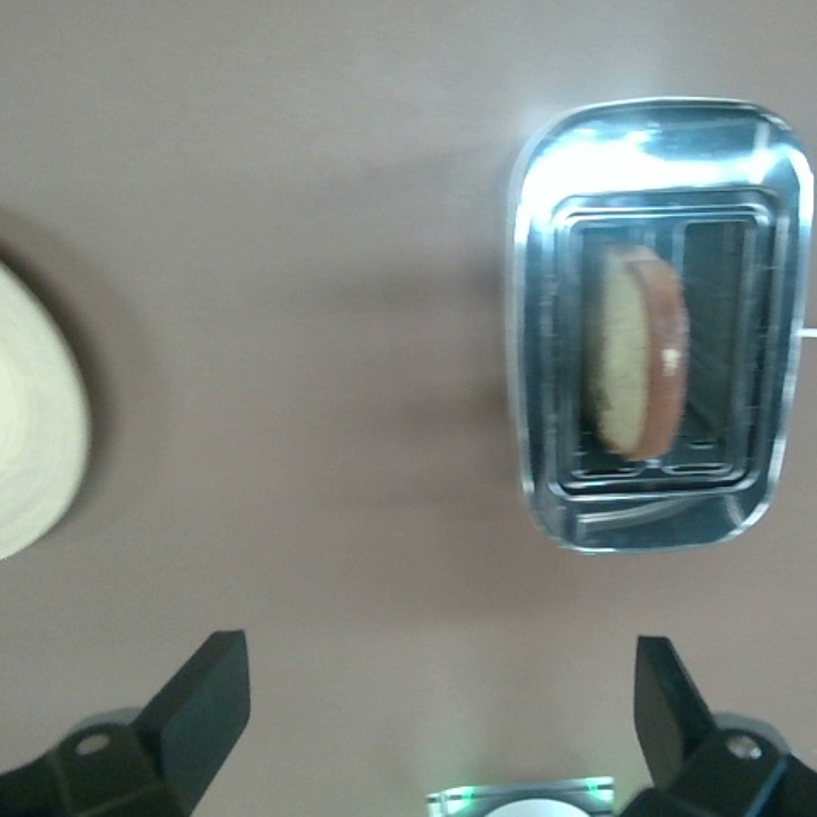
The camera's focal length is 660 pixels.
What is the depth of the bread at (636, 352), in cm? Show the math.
Actual size ~ 10.6 cm
Opposite edges: (636, 245), (636, 458)
Size in pixels = 458 - 245 = 213 px
Depth = focal length * actual size / size in pixels = 660 * 10.6 / 213 = 32.8 cm
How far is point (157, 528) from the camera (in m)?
0.584
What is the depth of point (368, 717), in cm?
65.9
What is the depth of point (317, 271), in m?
0.514
